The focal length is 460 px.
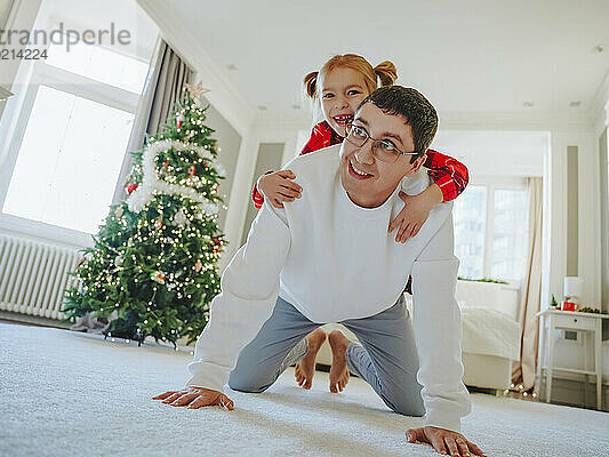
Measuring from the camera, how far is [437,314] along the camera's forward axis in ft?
3.49

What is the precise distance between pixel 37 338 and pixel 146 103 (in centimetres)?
294

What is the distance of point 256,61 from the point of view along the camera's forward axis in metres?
5.15

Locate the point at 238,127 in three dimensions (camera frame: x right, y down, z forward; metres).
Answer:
(-0.88, -1.35, 6.20)

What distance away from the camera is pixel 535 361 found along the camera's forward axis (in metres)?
6.16

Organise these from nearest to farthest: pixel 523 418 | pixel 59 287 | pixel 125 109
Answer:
pixel 523 418, pixel 59 287, pixel 125 109

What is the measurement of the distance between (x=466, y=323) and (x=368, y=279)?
2725 mm

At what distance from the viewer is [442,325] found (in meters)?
1.05

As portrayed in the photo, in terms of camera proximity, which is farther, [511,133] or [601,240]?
[511,133]

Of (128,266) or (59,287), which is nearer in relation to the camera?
(128,266)

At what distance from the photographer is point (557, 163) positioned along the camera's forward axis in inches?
206

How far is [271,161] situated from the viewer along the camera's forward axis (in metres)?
6.37

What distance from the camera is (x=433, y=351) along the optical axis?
104 centimetres

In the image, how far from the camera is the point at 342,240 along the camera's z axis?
117cm

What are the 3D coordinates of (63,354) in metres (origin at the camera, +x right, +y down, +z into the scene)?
(-0.97, 0.51, 1.87)

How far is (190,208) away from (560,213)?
156 inches

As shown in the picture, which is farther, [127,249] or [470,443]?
[127,249]

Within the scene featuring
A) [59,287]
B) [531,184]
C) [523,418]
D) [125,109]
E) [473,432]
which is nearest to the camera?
[473,432]

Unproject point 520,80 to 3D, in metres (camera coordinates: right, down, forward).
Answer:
(2.26, -1.55, 4.83)

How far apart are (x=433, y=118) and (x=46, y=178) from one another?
16.2 feet

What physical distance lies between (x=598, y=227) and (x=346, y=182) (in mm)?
4720

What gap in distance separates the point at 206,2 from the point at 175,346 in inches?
122

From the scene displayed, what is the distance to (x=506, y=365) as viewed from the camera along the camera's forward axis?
356cm
